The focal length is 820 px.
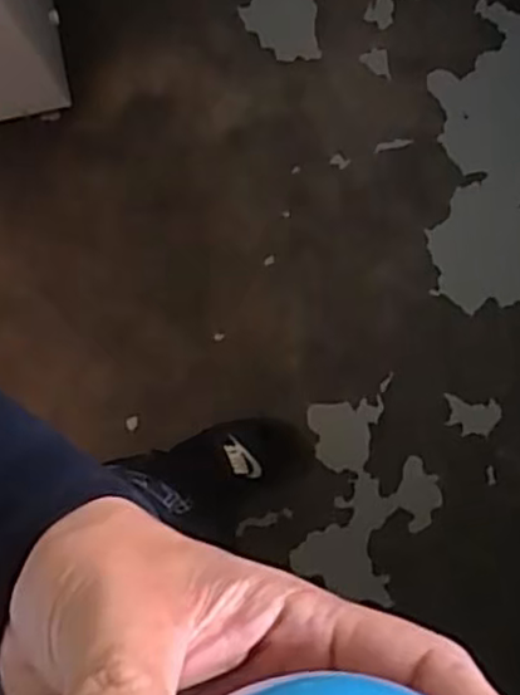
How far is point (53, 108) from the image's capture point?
146.8cm

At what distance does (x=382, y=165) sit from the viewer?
4.903ft

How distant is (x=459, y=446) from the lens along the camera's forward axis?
4.629 feet

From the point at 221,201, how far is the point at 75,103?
33.7 cm

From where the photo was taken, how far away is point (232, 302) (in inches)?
58.11

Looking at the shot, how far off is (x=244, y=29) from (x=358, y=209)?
1.406ft

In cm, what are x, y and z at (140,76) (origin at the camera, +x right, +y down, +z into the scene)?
(-22.9, -51.9, 153.6)

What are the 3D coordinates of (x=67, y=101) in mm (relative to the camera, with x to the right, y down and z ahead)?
(-350, -450, 1482)

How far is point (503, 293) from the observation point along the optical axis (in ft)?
4.72

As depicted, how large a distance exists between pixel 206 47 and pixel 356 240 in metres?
0.48

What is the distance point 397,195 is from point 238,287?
338 millimetres

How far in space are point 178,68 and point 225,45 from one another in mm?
102

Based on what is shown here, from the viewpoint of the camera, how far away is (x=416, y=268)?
4.775 ft

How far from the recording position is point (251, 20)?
5.145ft

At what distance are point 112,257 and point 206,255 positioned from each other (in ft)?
0.56

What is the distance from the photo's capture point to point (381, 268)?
146.3cm

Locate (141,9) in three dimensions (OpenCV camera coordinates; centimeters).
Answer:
(-23.4, -66.5, 156.6)

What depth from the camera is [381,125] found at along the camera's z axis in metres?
1.51
